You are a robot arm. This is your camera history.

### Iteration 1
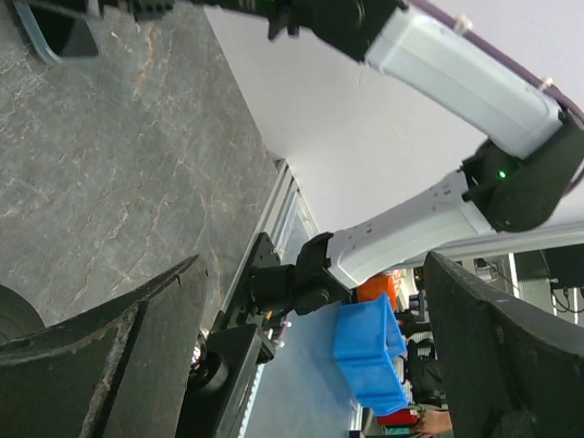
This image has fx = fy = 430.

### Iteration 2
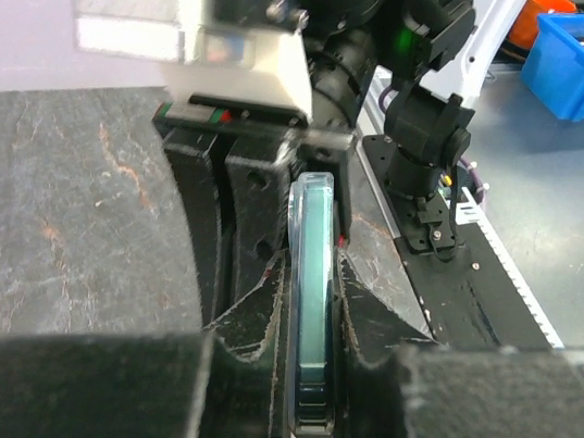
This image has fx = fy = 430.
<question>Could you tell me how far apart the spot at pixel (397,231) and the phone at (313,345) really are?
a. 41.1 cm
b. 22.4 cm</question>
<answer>a. 41.1 cm</answer>
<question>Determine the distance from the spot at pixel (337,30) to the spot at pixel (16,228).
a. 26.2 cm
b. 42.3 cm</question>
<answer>b. 42.3 cm</answer>
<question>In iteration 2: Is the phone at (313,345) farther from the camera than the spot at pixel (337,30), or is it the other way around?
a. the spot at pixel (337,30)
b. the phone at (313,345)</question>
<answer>a. the spot at pixel (337,30)</answer>
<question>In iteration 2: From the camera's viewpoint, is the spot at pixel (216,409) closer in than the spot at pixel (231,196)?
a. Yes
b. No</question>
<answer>a. Yes</answer>
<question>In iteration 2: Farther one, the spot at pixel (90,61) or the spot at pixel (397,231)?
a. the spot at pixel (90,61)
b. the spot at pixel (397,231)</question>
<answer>a. the spot at pixel (90,61)</answer>
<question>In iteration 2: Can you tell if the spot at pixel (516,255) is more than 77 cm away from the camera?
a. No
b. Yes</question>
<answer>a. No</answer>
